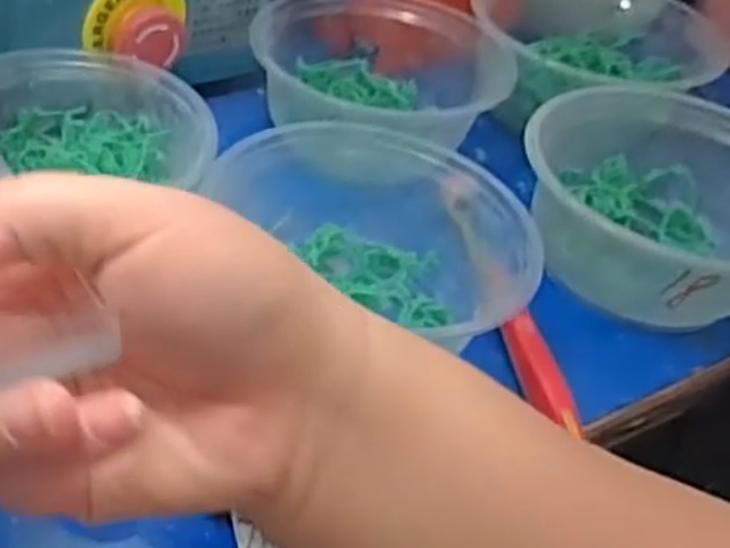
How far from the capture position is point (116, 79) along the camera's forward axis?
0.45 meters

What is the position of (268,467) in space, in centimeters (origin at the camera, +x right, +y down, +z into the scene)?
(-2.1, 4.2, 20.4)

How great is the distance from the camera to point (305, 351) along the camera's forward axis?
0.20 meters

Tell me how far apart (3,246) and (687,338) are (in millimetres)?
367

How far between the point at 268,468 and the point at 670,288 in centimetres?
28.2

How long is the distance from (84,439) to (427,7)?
43.5 cm

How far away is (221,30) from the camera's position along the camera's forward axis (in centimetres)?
51.7

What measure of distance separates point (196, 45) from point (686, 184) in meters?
0.26

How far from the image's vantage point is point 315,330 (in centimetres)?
20.6

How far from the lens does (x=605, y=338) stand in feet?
1.52

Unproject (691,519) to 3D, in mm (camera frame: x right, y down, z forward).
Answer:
(79, 63, 265)

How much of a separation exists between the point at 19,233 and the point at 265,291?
0.172 feet

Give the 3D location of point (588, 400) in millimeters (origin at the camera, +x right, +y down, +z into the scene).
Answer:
(91, 55, 440)

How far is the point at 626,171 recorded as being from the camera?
1.698ft

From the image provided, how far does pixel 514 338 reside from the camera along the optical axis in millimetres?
435

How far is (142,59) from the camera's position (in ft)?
1.52

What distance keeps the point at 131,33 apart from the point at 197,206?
0.29 m

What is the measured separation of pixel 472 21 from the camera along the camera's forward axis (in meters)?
0.56
